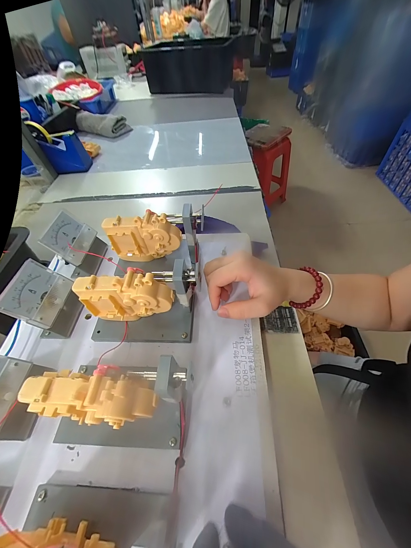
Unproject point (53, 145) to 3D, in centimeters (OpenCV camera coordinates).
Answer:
(-43.5, -36.6, 62.8)

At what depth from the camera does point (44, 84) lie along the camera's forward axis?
101.7cm

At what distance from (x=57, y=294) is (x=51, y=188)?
0.512m

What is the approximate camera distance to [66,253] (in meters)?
0.294

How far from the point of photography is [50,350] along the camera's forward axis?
0.267m

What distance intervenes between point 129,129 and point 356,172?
6.436ft

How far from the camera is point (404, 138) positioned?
5.128ft

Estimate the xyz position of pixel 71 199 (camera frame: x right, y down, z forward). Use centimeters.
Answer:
(-35.0, -19.5, 57.6)

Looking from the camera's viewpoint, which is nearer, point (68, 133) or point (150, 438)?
point (150, 438)

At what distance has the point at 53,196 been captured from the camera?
59.6cm

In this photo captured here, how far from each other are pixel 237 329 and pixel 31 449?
9.31 inches

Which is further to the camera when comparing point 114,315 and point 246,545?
point 114,315

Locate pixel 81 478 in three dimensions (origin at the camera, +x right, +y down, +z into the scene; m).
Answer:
(-0.110, 0.182, 0.195)

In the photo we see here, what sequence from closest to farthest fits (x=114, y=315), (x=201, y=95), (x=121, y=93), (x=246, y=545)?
(x=246, y=545), (x=114, y=315), (x=201, y=95), (x=121, y=93)

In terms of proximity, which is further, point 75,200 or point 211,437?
point 75,200

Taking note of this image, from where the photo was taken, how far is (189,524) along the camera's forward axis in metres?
0.175

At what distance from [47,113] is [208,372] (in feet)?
3.286

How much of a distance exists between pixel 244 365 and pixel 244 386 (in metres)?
0.021

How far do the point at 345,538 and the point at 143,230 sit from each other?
1.245ft

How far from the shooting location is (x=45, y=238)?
28.1 cm

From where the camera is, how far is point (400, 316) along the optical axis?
0.309 m

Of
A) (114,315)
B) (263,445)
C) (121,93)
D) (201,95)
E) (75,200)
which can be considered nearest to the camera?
(263,445)

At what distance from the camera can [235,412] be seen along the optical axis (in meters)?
0.217
